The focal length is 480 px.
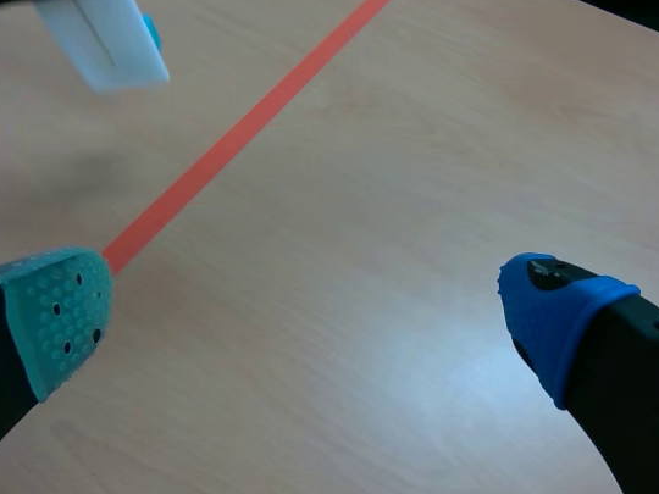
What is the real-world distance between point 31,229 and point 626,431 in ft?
1.193

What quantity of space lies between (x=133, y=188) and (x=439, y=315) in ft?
0.786

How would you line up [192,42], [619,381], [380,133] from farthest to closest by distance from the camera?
[192,42]
[380,133]
[619,381]

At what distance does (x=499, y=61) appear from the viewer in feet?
1.552

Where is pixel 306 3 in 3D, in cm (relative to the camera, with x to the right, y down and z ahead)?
(-2.3, -25.2, 49.7)

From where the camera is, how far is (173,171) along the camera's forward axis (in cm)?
36.9

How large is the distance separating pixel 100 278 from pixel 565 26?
571 millimetres

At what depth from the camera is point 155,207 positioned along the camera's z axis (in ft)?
1.150

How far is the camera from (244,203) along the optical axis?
359 millimetres

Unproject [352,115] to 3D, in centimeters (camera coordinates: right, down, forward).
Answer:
(2.0, -11.4, 41.6)

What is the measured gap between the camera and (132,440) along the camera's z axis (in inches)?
10.56

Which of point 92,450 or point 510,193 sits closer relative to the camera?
point 92,450

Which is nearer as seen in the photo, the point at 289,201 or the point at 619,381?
the point at 619,381

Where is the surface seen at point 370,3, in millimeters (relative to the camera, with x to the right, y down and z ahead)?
(43, -258, 506)

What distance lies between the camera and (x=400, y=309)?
32.4 centimetres

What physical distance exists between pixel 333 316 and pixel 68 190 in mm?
212

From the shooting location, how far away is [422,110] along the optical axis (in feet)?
1.403

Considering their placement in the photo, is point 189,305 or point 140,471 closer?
point 140,471

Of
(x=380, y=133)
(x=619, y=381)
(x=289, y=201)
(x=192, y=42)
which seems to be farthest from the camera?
(x=192, y=42)

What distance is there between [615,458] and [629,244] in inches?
13.76

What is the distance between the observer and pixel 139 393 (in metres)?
0.282

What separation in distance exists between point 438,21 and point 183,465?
1.550 ft

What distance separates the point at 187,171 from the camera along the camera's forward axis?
1.213 ft
